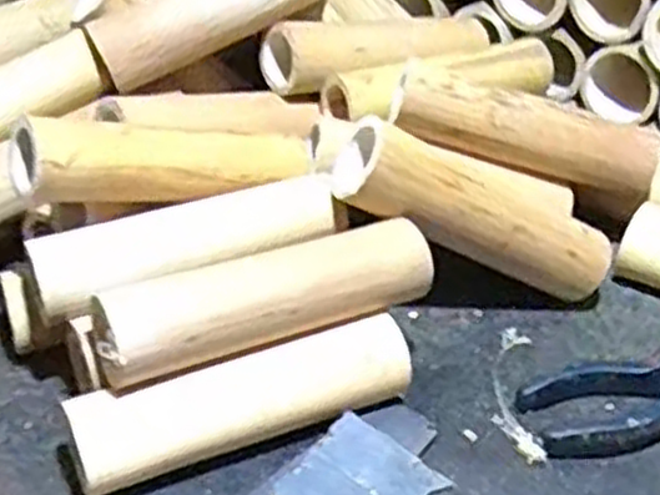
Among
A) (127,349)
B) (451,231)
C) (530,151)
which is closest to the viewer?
(127,349)

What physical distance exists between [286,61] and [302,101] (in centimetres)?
3.2

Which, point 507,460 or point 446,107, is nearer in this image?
point 507,460

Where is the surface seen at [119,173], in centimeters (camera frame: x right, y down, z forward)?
(-11.5, -4.0, 50.5)

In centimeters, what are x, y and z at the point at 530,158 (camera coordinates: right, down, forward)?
(13.4, -5.9, 60.9)

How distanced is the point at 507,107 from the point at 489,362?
16.7 cm

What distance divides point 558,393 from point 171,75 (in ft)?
1.081

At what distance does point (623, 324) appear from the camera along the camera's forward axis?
1.946 feet

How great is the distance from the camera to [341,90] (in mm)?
642

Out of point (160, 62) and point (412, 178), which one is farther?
point (160, 62)

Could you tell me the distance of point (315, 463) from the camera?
1.558ft

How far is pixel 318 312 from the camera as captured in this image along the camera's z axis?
0.495 metres

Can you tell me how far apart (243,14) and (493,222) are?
22.7cm

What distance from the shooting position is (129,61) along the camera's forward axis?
60.7cm

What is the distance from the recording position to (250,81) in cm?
65.6

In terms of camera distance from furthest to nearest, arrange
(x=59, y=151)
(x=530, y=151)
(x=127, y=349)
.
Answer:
1. (x=530, y=151)
2. (x=59, y=151)
3. (x=127, y=349)

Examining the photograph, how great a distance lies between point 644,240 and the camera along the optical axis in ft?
1.975

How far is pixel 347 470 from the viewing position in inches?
18.59

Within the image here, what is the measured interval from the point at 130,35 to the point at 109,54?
0.019 meters

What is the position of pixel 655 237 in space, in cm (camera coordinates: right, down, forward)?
(21.6, -0.7, 60.4)

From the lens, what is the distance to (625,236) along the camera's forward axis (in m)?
0.606

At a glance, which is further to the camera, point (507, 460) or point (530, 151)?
point (530, 151)

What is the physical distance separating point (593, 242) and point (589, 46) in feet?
0.644
